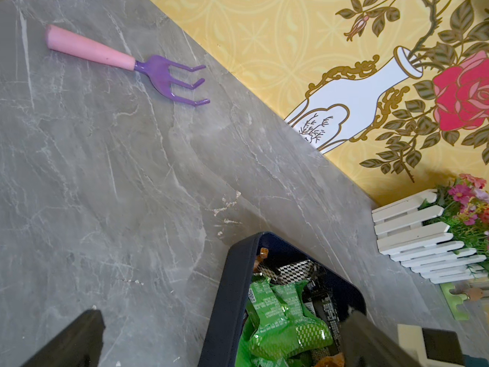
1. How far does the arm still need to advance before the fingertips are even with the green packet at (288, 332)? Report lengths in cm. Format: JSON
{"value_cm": 11.3}
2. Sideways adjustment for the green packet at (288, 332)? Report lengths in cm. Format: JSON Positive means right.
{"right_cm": 7.9}
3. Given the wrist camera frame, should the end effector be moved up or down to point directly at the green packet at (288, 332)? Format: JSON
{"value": "down"}
